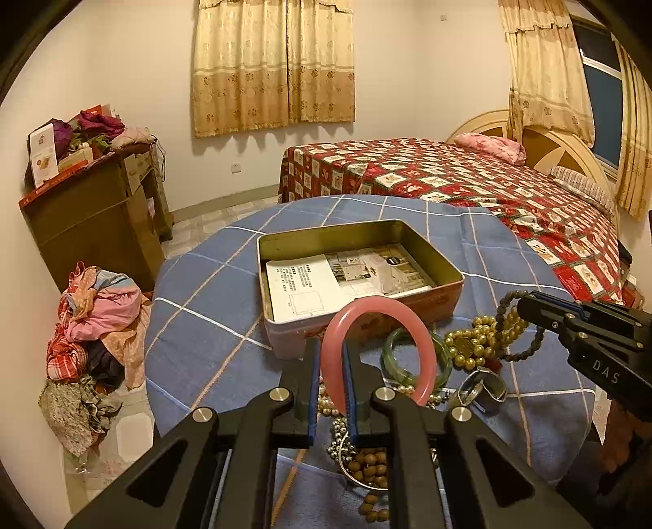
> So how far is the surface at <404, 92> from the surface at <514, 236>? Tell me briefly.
~2.765 metres
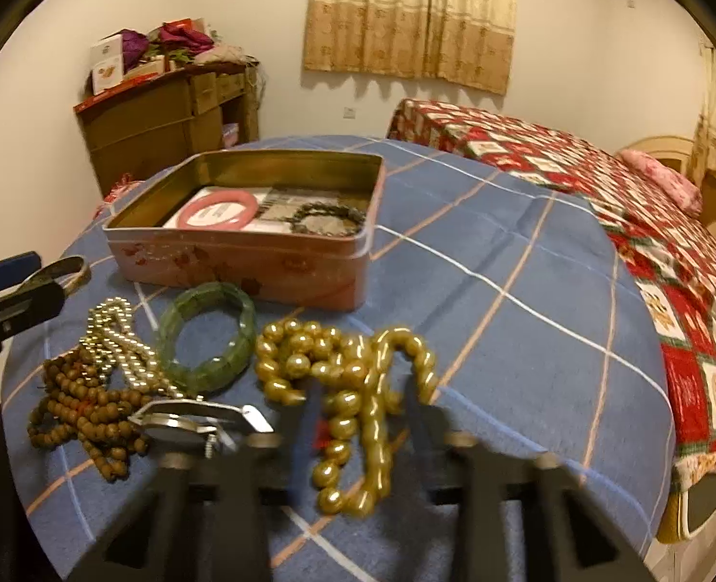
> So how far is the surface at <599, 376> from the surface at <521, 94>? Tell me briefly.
~2.596 metres
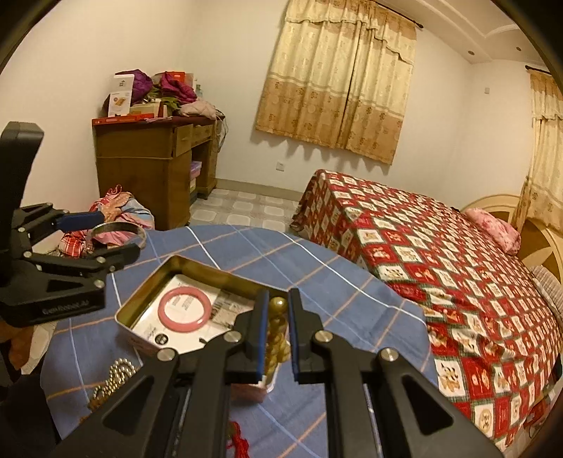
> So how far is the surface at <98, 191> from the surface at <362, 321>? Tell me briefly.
~1.560 metres
